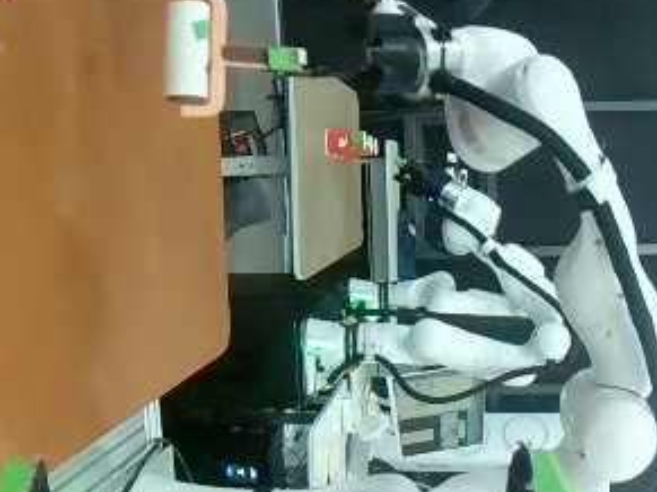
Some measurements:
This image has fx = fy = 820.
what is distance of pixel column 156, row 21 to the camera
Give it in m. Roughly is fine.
about 0.96 m

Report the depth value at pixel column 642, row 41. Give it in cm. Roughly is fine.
about 312 cm

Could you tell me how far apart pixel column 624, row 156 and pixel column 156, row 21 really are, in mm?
about 2658 mm

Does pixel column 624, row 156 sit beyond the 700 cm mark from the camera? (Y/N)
N

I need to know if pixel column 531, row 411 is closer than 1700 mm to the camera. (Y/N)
N

